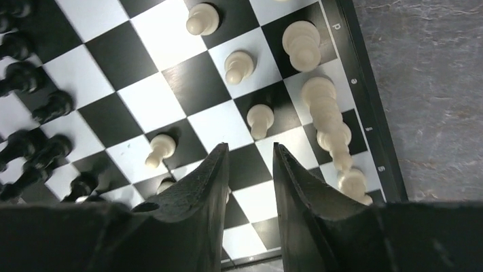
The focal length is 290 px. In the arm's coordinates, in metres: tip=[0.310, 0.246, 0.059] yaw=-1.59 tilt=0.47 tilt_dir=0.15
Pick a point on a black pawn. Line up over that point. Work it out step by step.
Black pawn: at (58, 108)
Going straight down, the gripper lands at: (252, 138)
Error right in the picture: about -0.117 m
Error up in the picture: about 0.012 m
Picture right, in the arm's axes = (cos(yaw), sin(yaw)) = (cos(-1.59), sin(-1.59)) = (-0.019, -1.000)
Picture up, in the arm's axes = (-sin(yaw), cos(yaw)) = (1.000, -0.019)
Move = error right * picture right + error up * picture up = -0.117 * (-0.019, -1.000) + 0.012 * (1.000, -0.019) = (0.014, 0.117) m
Goal = tip + move = (0.310, 0.246) + (0.014, 0.117) = (0.324, 0.363) m
Distance to move = sqrt(0.014^2 + 0.117^2) = 0.118 m
Lined up before the move (within 0.02 m)? 0.118 >= 0.02, so no
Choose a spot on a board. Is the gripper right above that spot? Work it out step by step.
Board: at (140, 71)
Going straight down, the gripper lands at: (252, 138)
Error right in the picture: about -0.067 m
Error up in the picture: about 0.033 m
Picture right, in the arm's axes = (cos(yaw), sin(yaw)) = (cos(-1.59), sin(-1.59)) = (-0.019, -1.000)
Picture up, in the arm's axes = (-sin(yaw), cos(yaw)) = (1.000, -0.019)
Move = error right * picture right + error up * picture up = -0.067 * (-0.019, -1.000) + 0.033 * (1.000, -0.019) = (0.034, 0.066) m
Goal = tip + move = (0.310, 0.246) + (0.034, 0.066) = (0.344, 0.312) m
Distance to move = sqrt(0.034^2 + 0.066^2) = 0.074 m
Lined up (within 0.02 m)? 0.074 >= 0.02, so no
